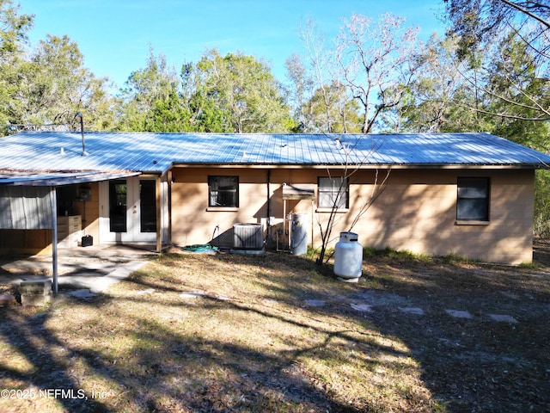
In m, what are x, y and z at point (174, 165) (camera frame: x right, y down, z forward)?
(-2.92, -1.18, 9.96)

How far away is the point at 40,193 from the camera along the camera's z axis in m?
5.56

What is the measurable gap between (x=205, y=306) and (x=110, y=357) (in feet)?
6.31

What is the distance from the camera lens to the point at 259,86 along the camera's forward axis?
31953 mm

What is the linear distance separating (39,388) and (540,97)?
12.7 metres

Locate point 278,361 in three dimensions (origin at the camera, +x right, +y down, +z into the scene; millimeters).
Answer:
(34, 1750, 3889)

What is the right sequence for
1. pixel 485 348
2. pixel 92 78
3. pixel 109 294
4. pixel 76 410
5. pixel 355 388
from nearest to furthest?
1. pixel 76 410
2. pixel 355 388
3. pixel 485 348
4. pixel 109 294
5. pixel 92 78

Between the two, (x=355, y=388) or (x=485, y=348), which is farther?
(x=485, y=348)

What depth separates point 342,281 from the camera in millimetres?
7668

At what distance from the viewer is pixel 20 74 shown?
71.8 ft

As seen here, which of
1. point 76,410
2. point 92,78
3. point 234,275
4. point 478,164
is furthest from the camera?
point 92,78

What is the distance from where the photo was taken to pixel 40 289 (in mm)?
5145

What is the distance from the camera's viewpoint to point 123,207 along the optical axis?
1028 cm

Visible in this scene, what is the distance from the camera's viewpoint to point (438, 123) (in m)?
24.6

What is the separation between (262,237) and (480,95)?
18897 millimetres

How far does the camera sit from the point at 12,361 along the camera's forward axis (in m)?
3.55

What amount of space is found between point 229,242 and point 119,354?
6.76m

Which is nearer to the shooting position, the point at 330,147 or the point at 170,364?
the point at 170,364

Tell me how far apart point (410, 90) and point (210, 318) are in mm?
24072

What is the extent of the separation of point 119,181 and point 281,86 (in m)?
25.8

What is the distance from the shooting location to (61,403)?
9.61ft

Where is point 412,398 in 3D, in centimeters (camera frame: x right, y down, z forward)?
(134, 187, 335)

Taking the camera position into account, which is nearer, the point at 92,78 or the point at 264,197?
the point at 264,197
